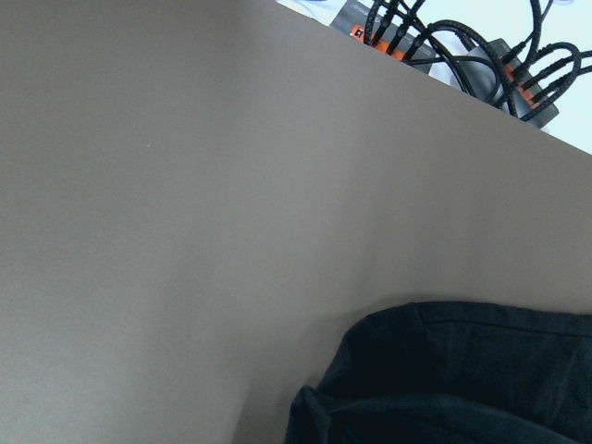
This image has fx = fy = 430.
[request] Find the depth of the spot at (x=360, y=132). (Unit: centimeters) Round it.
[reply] 29 centimeters
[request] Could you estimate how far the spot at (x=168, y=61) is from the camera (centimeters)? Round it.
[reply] 27 centimeters
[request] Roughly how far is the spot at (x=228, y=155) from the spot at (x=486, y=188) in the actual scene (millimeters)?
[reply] 178 millimeters
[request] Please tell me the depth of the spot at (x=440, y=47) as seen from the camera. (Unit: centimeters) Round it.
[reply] 36 centimeters
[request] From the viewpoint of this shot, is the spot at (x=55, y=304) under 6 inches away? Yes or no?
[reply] no
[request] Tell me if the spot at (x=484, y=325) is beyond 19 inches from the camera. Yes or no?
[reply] no
